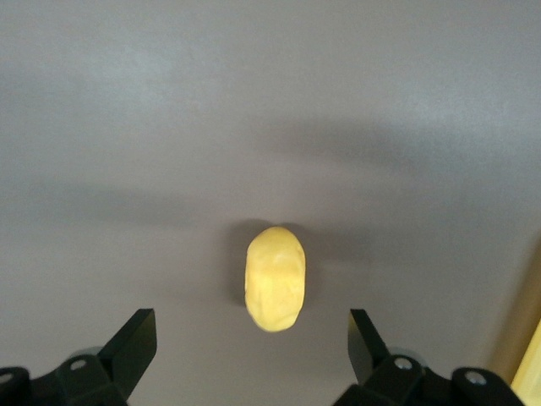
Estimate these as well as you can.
Q1. How long is the potato, as best you can tell? Reply in plain English.
A1. Estimated 8.5 cm.

Q2. I'm curious how wide the potato is. Reply in plain English.
A2. 4.8 cm

Q3. From the camera, how far is the potato? Reply in plain English.
A3. Looks like 25.7 cm.

